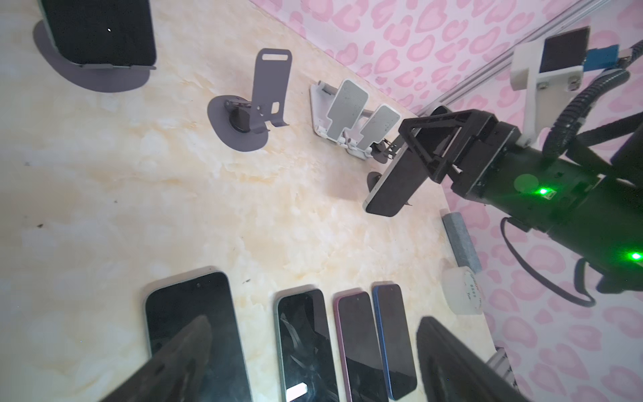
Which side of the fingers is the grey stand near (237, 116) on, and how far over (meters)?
0.105 meters left
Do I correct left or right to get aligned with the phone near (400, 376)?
right
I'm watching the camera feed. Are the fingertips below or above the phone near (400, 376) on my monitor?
above
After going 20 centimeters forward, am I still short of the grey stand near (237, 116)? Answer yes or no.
yes
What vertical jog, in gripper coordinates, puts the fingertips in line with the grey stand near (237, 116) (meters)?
0.044 meters up
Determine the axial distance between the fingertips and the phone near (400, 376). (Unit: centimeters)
around 12.7 centimeters
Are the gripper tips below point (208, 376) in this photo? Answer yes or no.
no
